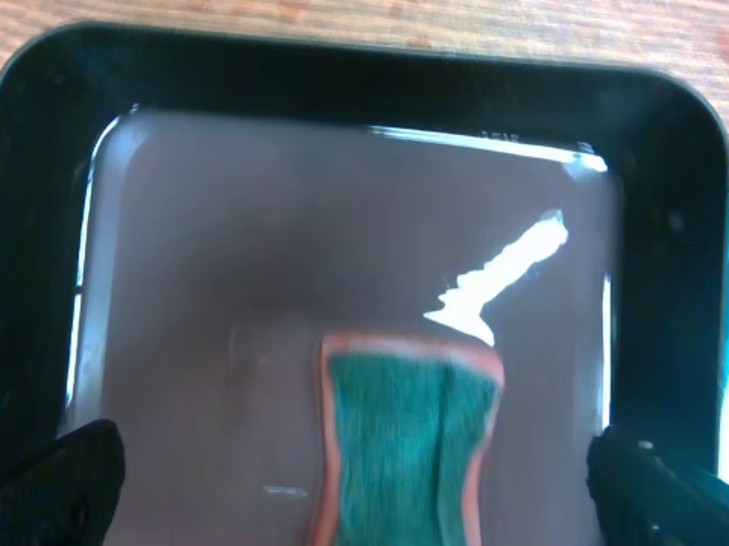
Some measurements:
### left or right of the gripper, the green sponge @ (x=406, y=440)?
right

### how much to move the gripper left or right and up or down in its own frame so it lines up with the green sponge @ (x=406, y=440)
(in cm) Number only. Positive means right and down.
1.4, 2.6

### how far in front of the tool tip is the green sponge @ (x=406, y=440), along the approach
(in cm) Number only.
2.8

